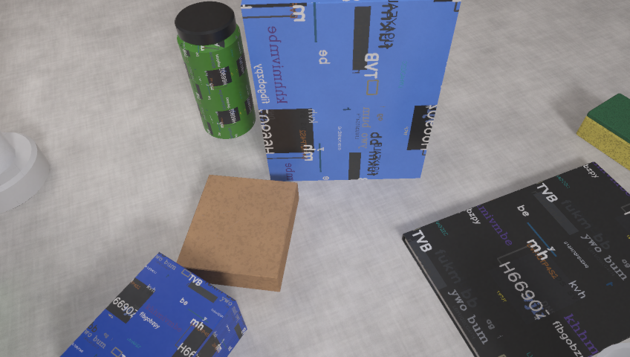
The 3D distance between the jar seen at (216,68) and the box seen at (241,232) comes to 6.6 inches.
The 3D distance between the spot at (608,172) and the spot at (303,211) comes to 13.0 inches.
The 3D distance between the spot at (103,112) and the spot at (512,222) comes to 19.6 inches.
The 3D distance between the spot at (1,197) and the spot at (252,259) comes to 10.9 inches.
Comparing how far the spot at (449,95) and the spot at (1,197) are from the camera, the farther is the spot at (449,95).
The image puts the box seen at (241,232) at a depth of 16.7 inches.
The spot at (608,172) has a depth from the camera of 19.3 inches.
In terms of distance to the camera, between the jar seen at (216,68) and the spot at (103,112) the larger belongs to the spot at (103,112).
